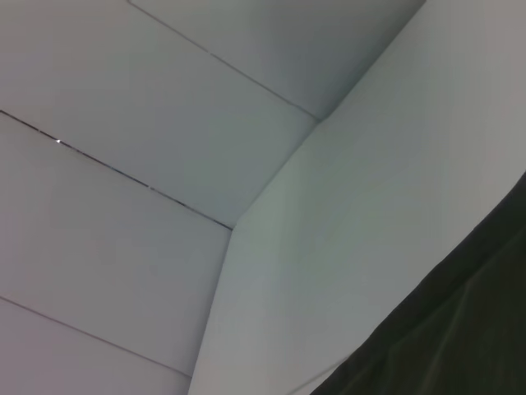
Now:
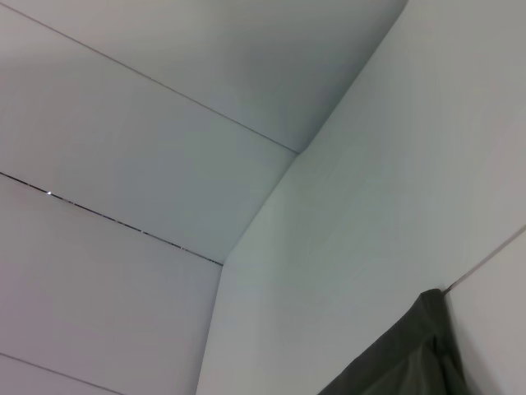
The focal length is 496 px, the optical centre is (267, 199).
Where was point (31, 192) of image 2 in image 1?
[41, 138]
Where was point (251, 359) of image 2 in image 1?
[258, 326]
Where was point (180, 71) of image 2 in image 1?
[204, 22]
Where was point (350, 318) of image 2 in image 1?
[370, 296]
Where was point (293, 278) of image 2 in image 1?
[308, 249]
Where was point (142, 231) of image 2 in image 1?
[152, 188]
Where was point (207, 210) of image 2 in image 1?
[220, 171]
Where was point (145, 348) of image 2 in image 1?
[148, 305]
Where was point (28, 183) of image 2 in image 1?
[38, 129]
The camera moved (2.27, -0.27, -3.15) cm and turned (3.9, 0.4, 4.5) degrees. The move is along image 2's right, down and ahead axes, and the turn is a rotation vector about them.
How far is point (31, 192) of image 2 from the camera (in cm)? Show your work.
Same point in image 1: (41, 138)
Lens distortion: small
Corrected for the turn = (41, 138) rotated by (-3.9, -0.4, -4.5) degrees = (35, 190)
Disparity in x = 35 − 31 = 4 px, too small to triangulate
Depth by eye ≈ 114.2 cm
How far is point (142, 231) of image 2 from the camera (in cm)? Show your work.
Same point in image 1: (152, 188)
Lens distortion: small
Corrected for the turn = (152, 188) rotated by (-3.9, -0.4, -4.5) degrees = (149, 231)
Disparity in x = 149 − 142 = 7 px, too small to triangulate
Depth by eye ≈ 122.8 cm
